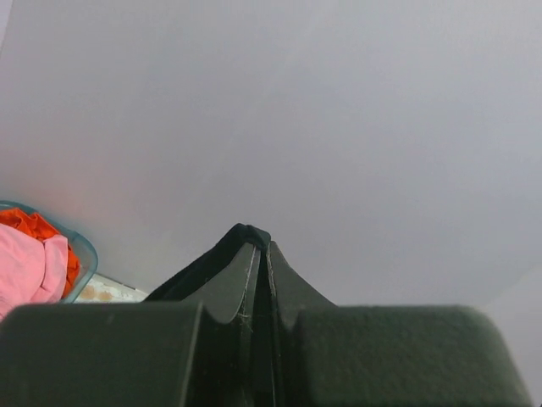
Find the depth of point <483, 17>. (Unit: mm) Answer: Somewhere near 534 millimeters.
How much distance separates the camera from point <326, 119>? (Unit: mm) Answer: About 611 millimeters.
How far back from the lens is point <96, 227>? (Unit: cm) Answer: The depth is 71.4 centimeters.
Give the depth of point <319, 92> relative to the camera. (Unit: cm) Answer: Depth: 58.5 centimeters.
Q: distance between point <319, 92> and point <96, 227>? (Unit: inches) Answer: Roughly 21.2 inches in a straight line.
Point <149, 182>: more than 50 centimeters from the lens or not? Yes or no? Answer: yes
